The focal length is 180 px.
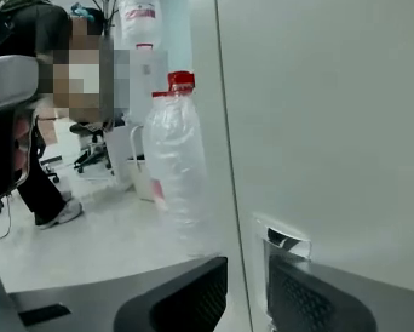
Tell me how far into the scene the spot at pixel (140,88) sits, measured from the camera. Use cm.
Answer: 107.0 centimetres
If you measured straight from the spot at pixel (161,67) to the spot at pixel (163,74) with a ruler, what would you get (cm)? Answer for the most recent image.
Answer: 4.8 centimetres
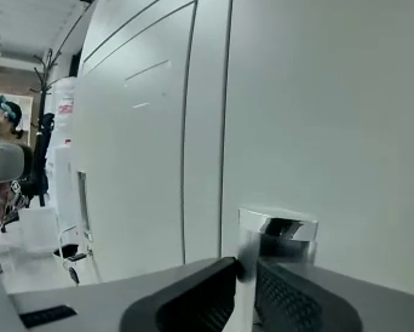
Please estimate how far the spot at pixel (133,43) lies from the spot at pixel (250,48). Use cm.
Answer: 13.4 centimetres
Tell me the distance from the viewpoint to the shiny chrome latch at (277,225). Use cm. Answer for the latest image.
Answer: 9.5 centimetres
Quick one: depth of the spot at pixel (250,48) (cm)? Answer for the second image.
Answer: 9.0 centimetres
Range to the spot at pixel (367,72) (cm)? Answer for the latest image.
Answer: 7.0 centimetres
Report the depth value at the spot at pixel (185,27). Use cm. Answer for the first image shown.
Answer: 148.3 centimetres
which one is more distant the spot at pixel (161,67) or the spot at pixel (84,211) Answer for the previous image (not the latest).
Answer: The spot at pixel (161,67)
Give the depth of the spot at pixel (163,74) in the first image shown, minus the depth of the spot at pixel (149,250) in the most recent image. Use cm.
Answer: 94.7 centimetres
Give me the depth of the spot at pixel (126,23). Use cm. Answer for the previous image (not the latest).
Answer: 98.2 centimetres
